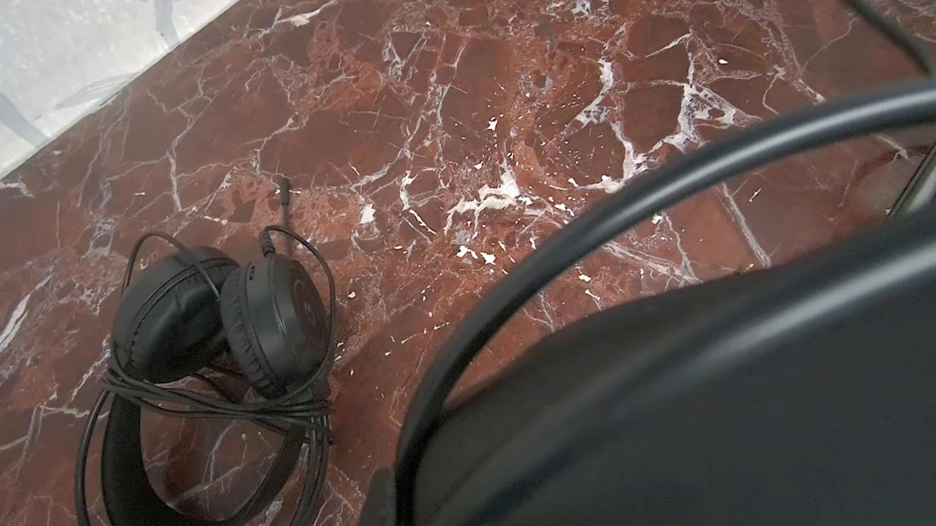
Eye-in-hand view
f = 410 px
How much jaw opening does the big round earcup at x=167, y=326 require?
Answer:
79 mm
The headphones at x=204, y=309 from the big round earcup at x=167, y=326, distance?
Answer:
26 mm
